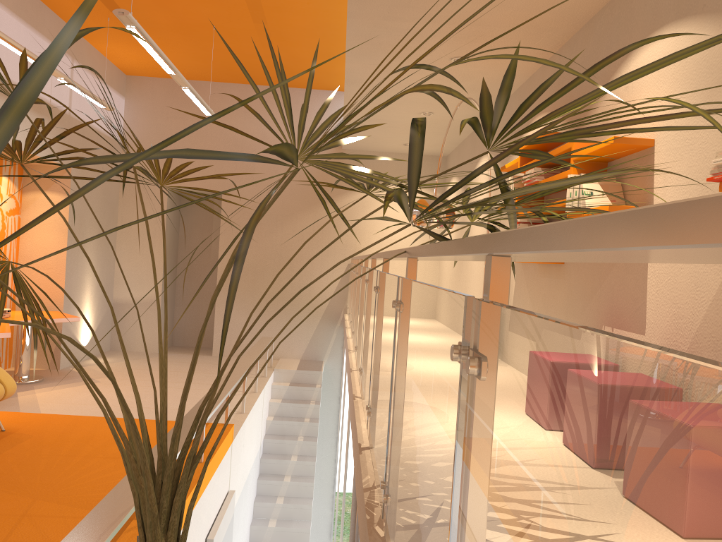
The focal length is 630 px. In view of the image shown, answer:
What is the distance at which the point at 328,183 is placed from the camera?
8.62ft

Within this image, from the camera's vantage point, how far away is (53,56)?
370 millimetres

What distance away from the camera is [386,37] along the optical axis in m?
4.88

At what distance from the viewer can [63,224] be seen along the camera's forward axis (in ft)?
26.3

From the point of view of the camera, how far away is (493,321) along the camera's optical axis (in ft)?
2.35

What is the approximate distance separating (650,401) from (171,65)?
19.1 ft

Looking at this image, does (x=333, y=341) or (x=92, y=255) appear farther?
(x=333, y=341)

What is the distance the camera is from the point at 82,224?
8.44 m

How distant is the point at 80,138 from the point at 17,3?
6.63ft

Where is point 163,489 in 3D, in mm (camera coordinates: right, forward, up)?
(-561, 1780, -621)

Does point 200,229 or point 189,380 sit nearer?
point 189,380

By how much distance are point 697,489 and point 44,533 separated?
3627 millimetres

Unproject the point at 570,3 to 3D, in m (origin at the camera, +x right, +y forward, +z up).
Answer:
(1.36, 4.04, 1.73)

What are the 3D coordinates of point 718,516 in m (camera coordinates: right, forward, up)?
(0.16, 0.29, -0.11)

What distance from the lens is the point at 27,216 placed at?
7991 millimetres

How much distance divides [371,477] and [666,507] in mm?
2252

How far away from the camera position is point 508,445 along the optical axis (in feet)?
2.05

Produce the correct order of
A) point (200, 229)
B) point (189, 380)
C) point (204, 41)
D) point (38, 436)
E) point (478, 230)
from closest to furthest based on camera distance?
point (189, 380)
point (38, 436)
point (478, 230)
point (204, 41)
point (200, 229)

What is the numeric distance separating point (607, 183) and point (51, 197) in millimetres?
6957

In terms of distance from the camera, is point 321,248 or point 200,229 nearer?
point 321,248

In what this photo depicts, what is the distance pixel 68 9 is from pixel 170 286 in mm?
4569

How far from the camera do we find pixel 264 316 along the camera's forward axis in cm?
989

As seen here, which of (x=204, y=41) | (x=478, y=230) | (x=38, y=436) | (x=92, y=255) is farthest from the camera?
(x=92, y=255)
